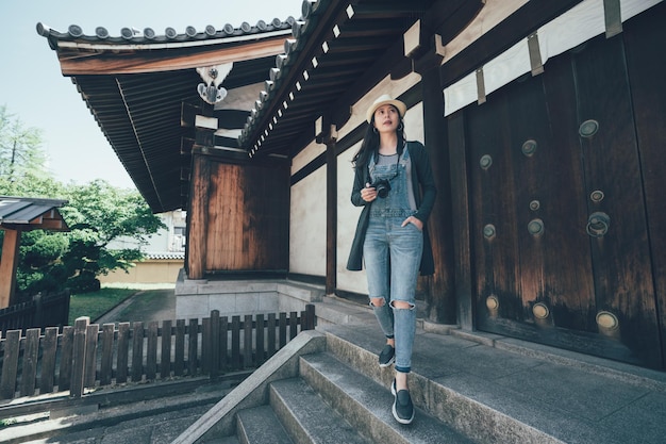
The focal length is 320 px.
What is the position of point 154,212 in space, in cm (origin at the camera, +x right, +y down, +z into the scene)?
(-993, -53, 1797)

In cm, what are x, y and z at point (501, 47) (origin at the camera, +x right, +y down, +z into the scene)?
(157, -163, 301)

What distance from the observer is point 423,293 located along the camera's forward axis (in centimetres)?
384

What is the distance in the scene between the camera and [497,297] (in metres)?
3.08

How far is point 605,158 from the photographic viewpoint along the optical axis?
2322 millimetres

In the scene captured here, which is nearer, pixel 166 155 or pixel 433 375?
pixel 433 375

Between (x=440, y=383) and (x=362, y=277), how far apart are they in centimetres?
314

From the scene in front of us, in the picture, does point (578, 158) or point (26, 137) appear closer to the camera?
point (578, 158)

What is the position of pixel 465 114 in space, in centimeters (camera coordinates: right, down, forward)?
(143, -116, 347)

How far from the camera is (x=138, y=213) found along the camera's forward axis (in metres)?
16.1

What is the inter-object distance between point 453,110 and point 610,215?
176 cm

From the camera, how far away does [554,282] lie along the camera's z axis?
262 cm

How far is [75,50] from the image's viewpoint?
15.6 ft

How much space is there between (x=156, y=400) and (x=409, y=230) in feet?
14.3

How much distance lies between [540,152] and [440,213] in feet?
3.51

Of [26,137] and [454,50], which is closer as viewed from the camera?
[454,50]

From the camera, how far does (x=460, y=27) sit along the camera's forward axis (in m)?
3.36

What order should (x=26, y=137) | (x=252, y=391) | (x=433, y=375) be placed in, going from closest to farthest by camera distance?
(x=433, y=375)
(x=252, y=391)
(x=26, y=137)

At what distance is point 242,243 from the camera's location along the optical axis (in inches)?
315

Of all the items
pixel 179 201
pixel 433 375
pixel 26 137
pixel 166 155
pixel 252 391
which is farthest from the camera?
pixel 26 137

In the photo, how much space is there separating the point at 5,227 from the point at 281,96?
6735 millimetres

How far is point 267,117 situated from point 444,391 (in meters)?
5.22

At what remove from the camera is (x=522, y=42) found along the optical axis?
2811 millimetres
